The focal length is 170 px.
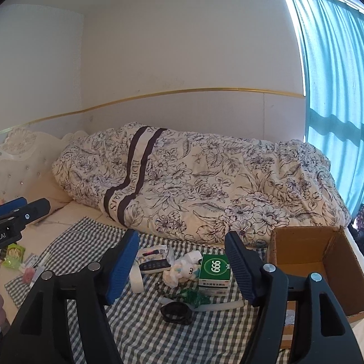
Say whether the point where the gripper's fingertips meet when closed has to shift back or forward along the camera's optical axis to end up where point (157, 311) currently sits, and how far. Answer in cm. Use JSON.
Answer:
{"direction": "forward", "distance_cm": 21.2}

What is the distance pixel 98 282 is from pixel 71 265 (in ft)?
1.948

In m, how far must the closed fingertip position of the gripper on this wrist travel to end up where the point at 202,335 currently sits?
0.342

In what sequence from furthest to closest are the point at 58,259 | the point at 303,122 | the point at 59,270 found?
1. the point at 303,122
2. the point at 58,259
3. the point at 59,270

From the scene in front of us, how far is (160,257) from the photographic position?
1.539 feet

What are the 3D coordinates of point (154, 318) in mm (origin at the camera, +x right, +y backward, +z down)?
(-68, -324, 335)

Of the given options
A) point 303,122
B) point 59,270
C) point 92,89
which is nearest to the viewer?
point 59,270

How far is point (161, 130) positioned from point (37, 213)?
959 millimetres

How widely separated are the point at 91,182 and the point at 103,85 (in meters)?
1.161

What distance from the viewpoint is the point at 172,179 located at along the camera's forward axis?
83.2 cm

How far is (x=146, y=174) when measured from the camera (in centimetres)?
87.0

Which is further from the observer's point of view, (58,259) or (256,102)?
(256,102)

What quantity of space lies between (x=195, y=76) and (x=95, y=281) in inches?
53.32

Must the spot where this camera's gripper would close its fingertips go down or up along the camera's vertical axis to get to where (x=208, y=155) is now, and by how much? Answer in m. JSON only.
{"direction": "up", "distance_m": 0.172}

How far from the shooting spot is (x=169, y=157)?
878mm

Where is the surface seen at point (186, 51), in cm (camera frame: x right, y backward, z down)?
(3.5, -105.2, -100.6)

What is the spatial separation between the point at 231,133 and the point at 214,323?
1.165m

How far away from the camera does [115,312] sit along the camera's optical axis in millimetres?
333

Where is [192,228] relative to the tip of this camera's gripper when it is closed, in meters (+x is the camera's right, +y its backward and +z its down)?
(0.033, -0.447, 0.118)

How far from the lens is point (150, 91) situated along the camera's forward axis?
1.270 meters

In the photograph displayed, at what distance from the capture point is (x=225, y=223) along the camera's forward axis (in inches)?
21.57

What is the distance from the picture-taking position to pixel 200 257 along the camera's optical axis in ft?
1.590

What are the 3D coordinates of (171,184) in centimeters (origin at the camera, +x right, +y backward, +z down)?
(-4.9, -80.7, 1.0)

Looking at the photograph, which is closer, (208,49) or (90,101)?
(208,49)

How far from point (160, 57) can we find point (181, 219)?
1268 mm

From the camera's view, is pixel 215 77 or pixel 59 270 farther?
pixel 215 77

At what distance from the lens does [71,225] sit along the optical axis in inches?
26.32
